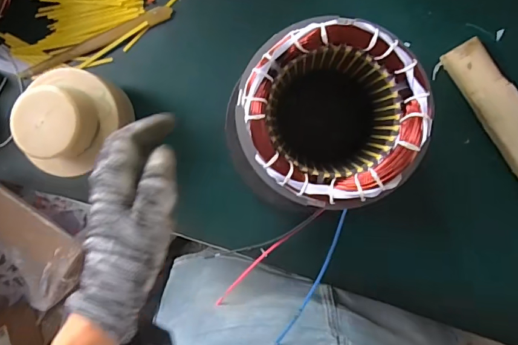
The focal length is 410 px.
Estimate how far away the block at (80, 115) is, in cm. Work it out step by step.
Edges: (109, 81), (36, 167)
Physical size ≈ 11.4 cm
Size in the image = √((109 − 36)² + (167 − 81)²) = 113 px
Depth = focal length × physical size / size in the image = 410 × 11.4 / 113 = 41.4 cm
